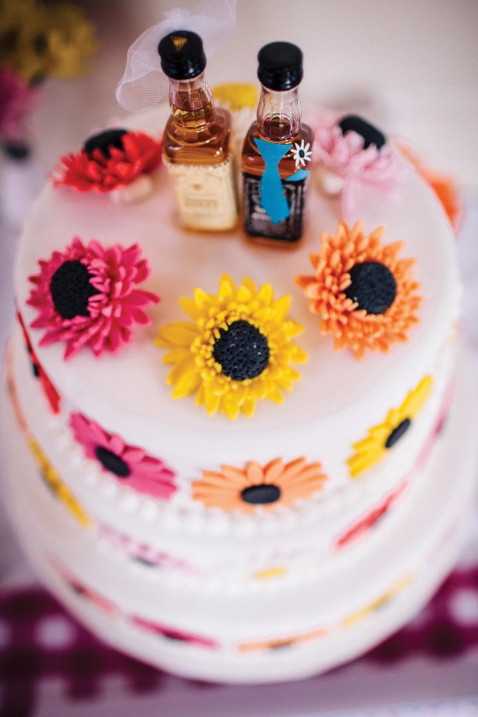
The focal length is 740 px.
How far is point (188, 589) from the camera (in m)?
0.437
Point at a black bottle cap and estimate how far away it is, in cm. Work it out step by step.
Location: (182, 54)
Opposite edges: (176, 30), (188, 79)
Apparent size = √((188 − 176)² + (79 − 30)²) = 50 px
Actual size ≈ 2.1 cm
Depth = focal length × actual size / apparent size = 740 × 2.1 / 50 = 31.1 cm
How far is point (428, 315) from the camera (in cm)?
36.9
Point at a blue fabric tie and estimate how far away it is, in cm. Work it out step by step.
Location: (273, 180)
Opposite edges: (269, 142), (277, 223)
Apparent size = √((277 − 269)² + (223 − 142)²) = 81 px
Actual size ≈ 3.9 cm
Depth = focal length × actual size / apparent size = 740 × 3.9 / 81 = 35.6 cm
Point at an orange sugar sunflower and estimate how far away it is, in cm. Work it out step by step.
Location: (362, 289)
Opposite edges: (336, 230), (388, 350)
Apparent size = √((388 − 336)² + (350 − 230)²) = 131 px
Actual size ≈ 6.2 cm
Depth = focal length × actual size / apparent size = 740 × 6.2 / 131 = 35.0 cm
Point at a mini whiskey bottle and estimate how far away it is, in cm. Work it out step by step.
Location: (277, 151)
Opposite edges: (272, 243), (281, 42)
Apparent size = √((281 − 272)² + (243 − 42)²) = 201 px
Actual size ≈ 9.4 cm
Depth = focal length × actual size / apparent size = 740 × 9.4 / 201 = 34.6 cm
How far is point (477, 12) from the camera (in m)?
0.482
